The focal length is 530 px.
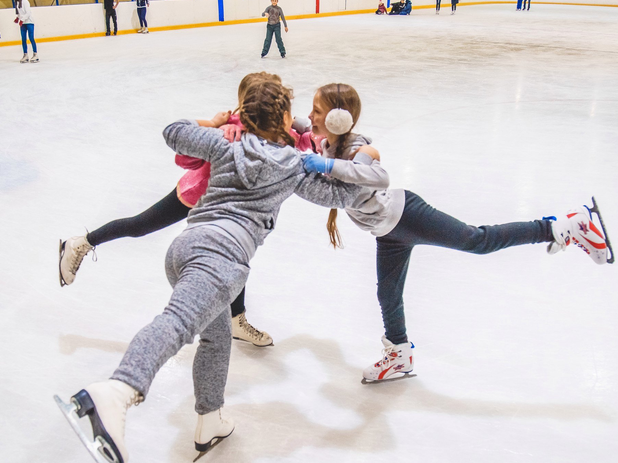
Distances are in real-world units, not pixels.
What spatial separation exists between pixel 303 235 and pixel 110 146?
7.13 feet

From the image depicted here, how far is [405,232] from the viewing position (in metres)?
1.55

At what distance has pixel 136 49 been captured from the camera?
977cm

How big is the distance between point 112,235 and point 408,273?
1.34 metres

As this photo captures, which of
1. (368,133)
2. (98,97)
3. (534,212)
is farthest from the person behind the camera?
(98,97)

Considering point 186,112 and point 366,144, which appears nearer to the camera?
point 366,144

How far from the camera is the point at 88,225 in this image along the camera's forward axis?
2909 mm

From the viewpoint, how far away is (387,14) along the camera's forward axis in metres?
19.5

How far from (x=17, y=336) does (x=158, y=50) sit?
856 cm

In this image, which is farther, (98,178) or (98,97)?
(98,97)

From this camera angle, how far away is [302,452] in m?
1.50

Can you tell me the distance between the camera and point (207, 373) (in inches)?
53.2

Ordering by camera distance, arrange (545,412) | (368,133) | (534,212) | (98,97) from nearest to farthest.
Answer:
(545,412) < (534,212) < (368,133) < (98,97)

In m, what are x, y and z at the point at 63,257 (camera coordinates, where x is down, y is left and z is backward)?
(0.11, 1.00, -2.12)

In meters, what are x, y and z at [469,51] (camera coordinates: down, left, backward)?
(-3.29, -2.93, -9.83)

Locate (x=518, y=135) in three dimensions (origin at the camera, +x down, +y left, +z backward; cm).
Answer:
(-83, -182, -464)

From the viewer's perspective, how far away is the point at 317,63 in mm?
8376

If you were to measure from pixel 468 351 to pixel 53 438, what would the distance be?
143 centimetres

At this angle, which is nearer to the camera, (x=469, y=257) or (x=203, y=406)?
(x=203, y=406)

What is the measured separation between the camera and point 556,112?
5.41 m

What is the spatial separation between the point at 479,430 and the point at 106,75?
6982 millimetres

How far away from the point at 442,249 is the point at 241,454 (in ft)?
5.29

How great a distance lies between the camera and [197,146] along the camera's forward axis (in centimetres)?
131
